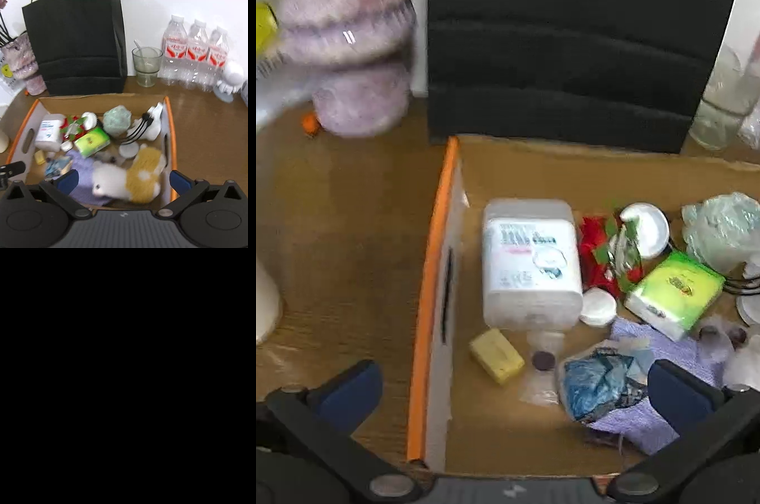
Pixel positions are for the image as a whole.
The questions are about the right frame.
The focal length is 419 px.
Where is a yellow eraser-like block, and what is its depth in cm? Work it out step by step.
Position in the image: (497, 355)
Opposite edges: (478, 334), (515, 376)
Span in the image = √((515 - 478)² + (376 - 334)²) = 56 px
True span ≈ 3.6 cm
Distance = focal length × true span / span in the image = 419 × 3.6 / 56 = 26.9 cm
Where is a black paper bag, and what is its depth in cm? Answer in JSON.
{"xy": [585, 9], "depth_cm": 29.6}
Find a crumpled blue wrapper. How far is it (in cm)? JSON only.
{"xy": [599, 381], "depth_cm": 23.3}
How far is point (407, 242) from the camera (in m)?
0.329
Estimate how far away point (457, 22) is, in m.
0.309
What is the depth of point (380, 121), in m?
0.406
